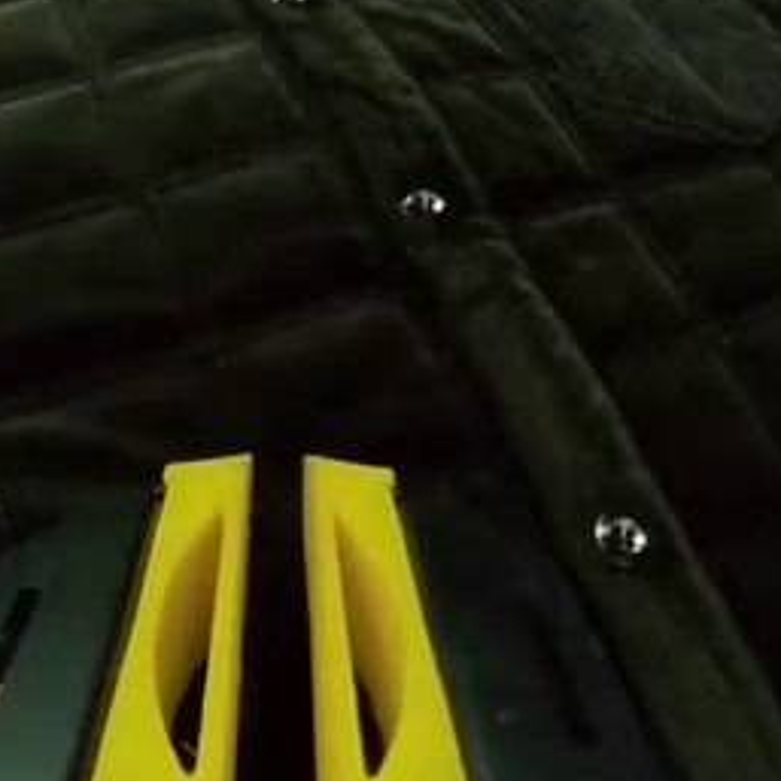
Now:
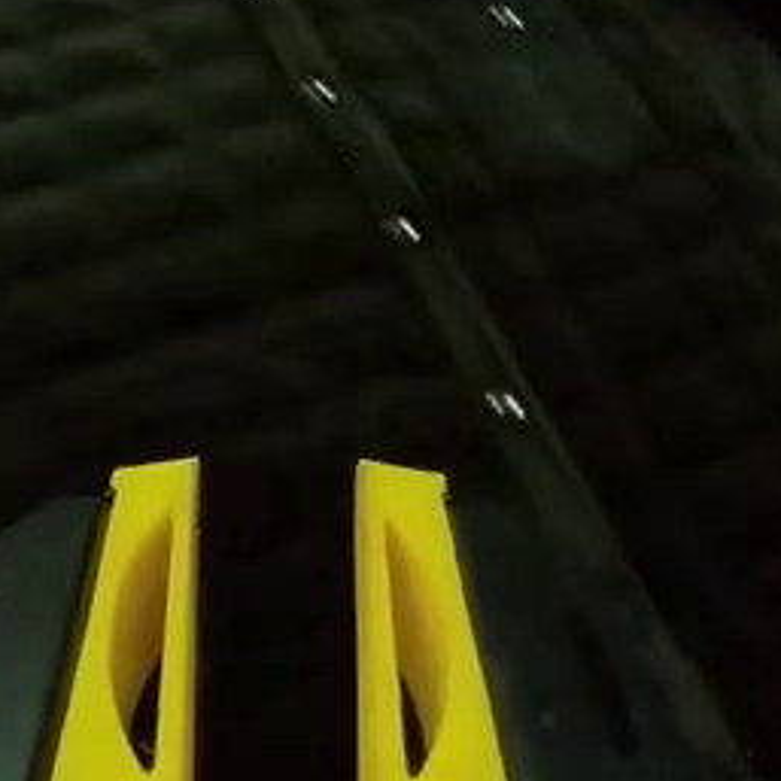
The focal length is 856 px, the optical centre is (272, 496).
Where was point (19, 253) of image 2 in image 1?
out of view
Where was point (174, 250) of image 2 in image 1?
[10, 233]
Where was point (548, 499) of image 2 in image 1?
[689, 718]
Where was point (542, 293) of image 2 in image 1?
[666, 317]
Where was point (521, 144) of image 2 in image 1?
[614, 81]
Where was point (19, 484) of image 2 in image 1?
out of view
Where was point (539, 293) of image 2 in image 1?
[661, 317]
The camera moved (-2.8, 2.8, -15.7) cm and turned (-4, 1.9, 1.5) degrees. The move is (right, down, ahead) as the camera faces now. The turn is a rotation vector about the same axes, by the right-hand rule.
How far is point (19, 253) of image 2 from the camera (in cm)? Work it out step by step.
Same point in image 1: out of view, so can't triangulate
Depth ≈ 33.0 cm
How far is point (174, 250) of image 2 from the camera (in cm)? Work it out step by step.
Same point in image 1: (10, 233)
Lens distortion: too large to triangulate
Depth ≈ 33.5 cm
